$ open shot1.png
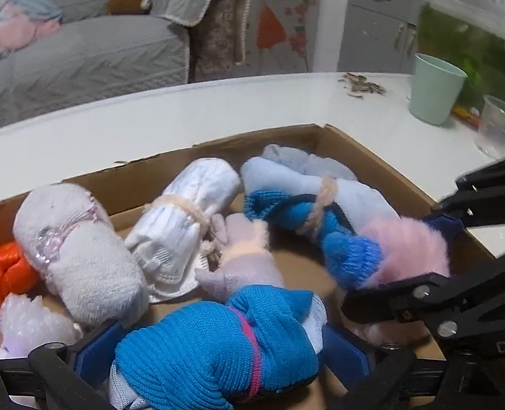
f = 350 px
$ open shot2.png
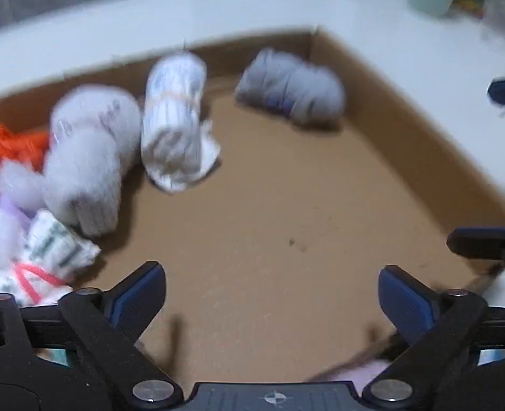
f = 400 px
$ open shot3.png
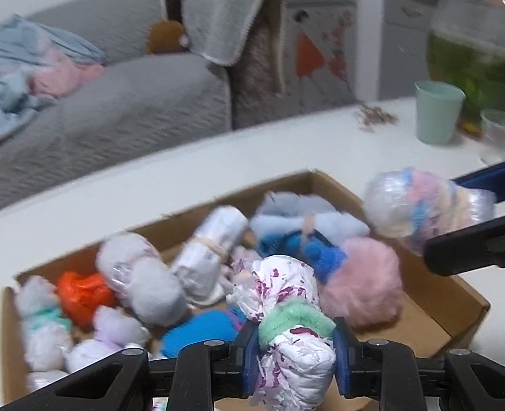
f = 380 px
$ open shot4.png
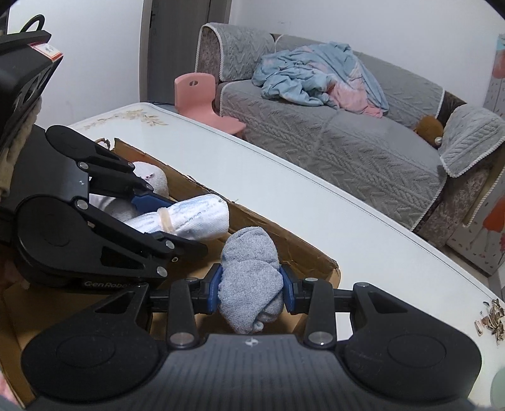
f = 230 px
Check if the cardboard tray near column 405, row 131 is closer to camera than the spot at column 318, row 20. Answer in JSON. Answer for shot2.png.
{"answer": true}
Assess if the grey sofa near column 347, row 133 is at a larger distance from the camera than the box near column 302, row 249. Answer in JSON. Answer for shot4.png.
{"answer": true}
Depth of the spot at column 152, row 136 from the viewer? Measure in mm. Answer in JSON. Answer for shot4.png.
{"answer_mm": 362}
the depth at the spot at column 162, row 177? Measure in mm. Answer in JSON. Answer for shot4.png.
{"answer_mm": 193}
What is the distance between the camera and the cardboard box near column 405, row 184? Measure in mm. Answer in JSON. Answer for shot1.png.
{"answer_mm": 205}
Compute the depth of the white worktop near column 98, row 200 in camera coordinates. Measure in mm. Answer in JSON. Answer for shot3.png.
{"answer_mm": 444}
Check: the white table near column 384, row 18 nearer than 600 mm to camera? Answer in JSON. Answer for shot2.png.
{"answer": true}
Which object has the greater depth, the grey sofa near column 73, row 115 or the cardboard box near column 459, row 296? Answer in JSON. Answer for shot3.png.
{"answer": "grey sofa"}
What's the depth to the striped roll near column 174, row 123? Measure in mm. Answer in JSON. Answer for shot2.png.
{"answer_mm": 210}
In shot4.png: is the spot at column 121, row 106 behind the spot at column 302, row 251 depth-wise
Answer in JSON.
{"answer": true}
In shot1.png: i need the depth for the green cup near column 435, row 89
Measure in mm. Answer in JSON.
{"answer_mm": 397}
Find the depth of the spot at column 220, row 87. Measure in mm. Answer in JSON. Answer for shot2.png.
{"answer_mm": 293}
